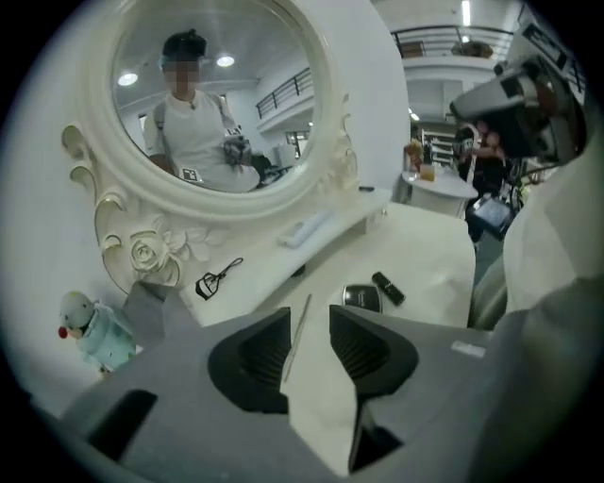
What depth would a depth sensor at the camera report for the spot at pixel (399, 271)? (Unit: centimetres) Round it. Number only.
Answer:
27
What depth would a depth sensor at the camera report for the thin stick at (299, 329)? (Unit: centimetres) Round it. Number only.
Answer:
22
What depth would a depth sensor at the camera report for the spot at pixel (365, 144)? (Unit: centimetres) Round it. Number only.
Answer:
46
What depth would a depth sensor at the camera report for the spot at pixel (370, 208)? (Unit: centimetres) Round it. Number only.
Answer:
34
